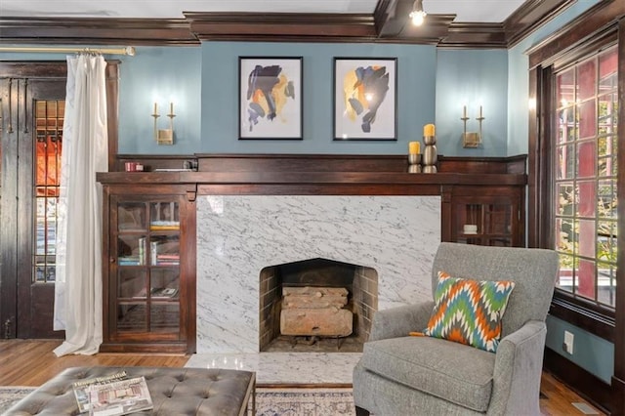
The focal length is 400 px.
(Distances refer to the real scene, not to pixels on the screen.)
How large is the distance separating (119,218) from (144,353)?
1103 millimetres

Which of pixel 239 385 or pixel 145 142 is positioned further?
pixel 145 142

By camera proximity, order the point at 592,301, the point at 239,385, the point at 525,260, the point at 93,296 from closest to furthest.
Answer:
the point at 239,385, the point at 525,260, the point at 592,301, the point at 93,296

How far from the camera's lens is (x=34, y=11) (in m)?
3.21

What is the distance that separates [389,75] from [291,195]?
130 centimetres

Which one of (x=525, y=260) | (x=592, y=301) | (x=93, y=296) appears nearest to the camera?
(x=525, y=260)

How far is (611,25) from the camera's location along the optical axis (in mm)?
2309

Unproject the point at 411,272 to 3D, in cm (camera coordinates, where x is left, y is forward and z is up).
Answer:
(-79, 315, -52)

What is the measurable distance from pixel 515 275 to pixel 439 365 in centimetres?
68

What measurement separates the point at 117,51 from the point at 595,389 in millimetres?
4245

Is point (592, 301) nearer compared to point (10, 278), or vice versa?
point (592, 301)

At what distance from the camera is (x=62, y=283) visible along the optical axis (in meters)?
3.25

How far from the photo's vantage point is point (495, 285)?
2.04m

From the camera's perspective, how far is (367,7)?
3.09 meters

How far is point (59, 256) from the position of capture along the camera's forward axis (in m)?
3.26

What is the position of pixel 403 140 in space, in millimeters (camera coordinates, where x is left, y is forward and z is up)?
(-769, 3332, 572)

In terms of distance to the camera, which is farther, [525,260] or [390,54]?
[390,54]

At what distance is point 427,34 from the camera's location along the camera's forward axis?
3258 millimetres

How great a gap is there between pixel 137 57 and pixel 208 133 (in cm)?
98

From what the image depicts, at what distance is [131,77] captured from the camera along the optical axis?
347 centimetres

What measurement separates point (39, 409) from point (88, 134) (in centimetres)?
240

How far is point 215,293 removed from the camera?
3.14 m

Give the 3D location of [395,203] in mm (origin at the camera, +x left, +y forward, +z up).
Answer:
(-653, 3131, 35)
